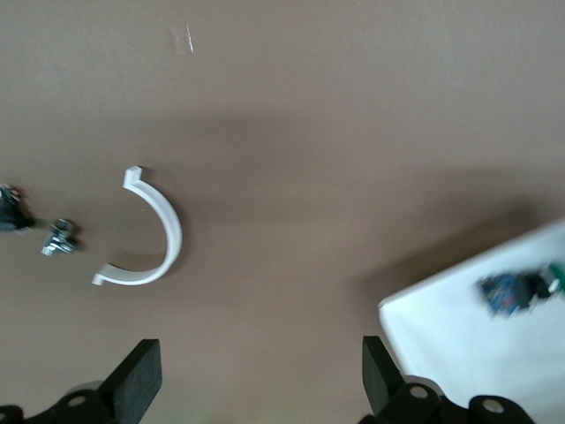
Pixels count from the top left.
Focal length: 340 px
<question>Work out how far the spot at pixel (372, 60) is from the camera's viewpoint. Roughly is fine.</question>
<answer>369 millimeters</answer>
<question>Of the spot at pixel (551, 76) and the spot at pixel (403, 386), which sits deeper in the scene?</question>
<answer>the spot at pixel (551, 76)</answer>
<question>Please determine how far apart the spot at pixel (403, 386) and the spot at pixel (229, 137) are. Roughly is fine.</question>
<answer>357 millimeters</answer>
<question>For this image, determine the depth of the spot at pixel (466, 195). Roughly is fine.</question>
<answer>414 millimeters</answer>
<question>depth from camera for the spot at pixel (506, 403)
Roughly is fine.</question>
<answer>95 millimeters</answer>
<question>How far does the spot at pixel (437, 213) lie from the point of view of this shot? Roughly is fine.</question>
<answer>426 millimeters</answer>
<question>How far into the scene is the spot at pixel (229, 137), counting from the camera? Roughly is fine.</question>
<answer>416 millimeters</answer>
